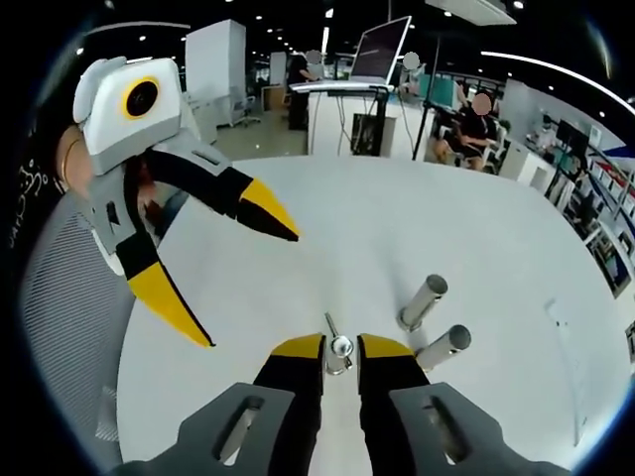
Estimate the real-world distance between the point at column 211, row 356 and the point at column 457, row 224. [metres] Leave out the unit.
0.37
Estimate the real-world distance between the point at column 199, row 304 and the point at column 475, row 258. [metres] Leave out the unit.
0.35
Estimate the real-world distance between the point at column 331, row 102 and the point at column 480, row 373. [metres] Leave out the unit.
1.93
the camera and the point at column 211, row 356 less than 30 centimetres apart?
Yep
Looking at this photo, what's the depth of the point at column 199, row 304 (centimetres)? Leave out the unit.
18
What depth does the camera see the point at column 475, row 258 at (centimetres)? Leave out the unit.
25
